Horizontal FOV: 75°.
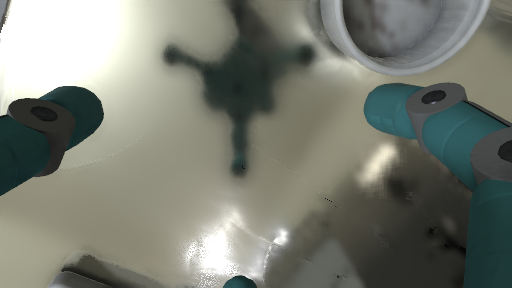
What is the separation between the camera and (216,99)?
24.6cm

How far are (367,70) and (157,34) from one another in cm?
15.1

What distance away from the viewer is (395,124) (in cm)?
13.3

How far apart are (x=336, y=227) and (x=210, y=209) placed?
4.36 inches

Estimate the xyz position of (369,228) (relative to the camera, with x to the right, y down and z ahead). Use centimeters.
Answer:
(10.0, 7.4, 29.4)

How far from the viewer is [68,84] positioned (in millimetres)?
237

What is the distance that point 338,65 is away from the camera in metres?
0.242

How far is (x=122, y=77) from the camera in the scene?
0.237 meters

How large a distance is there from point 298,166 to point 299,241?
0.073 meters

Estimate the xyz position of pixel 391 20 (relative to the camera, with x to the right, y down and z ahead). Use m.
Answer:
(0.092, -0.083, 0.225)

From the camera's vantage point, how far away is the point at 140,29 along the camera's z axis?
227mm

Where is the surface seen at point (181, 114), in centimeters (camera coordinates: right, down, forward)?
(-5.6, -2.2, 24.9)

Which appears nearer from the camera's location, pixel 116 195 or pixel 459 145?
pixel 459 145

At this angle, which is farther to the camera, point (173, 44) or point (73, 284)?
point (73, 284)

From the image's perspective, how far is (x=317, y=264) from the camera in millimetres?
305

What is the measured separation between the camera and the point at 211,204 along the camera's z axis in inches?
10.92

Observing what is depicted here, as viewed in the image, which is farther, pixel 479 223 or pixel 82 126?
pixel 82 126

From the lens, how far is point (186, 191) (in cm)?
27.2

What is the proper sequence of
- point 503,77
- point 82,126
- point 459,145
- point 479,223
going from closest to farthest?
point 479,223, point 459,145, point 82,126, point 503,77

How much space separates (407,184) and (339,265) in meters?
0.096

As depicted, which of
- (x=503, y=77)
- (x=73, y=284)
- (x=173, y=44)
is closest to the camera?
(x=173, y=44)

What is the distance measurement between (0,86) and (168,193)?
0.460 ft

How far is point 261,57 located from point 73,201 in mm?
189
